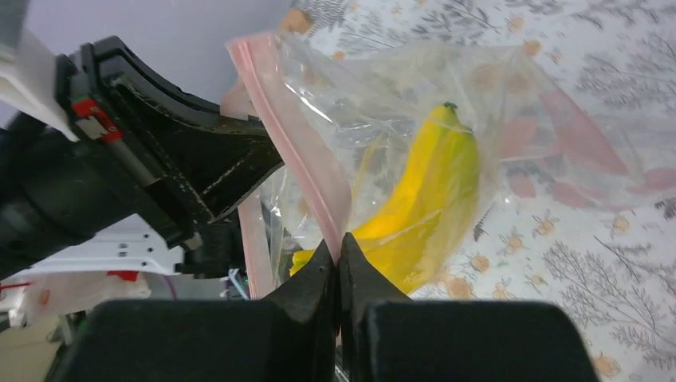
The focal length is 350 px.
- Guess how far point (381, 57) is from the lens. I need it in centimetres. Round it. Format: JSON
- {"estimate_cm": 49}
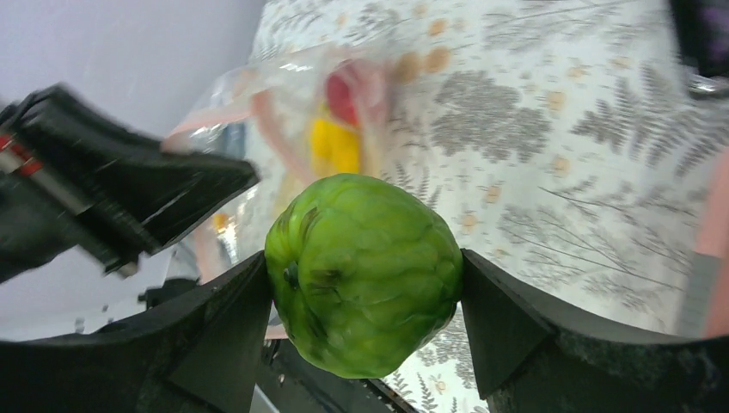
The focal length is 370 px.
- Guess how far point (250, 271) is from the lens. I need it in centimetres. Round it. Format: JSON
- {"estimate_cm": 12}
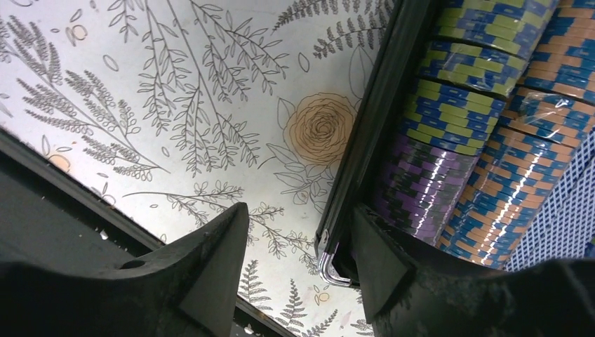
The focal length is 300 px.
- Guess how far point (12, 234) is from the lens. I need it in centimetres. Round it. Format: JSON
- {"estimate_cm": 17}
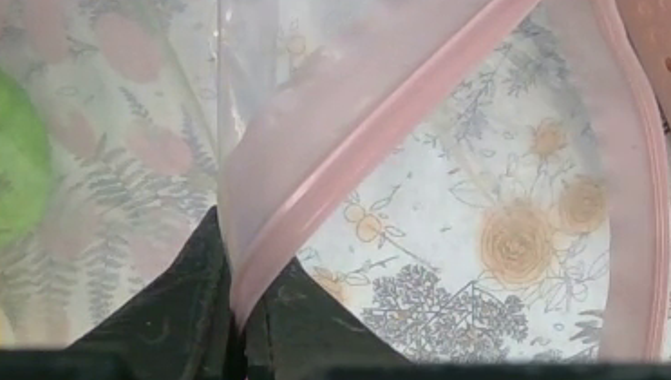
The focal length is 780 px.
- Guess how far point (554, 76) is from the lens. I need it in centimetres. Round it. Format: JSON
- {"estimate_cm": 40}
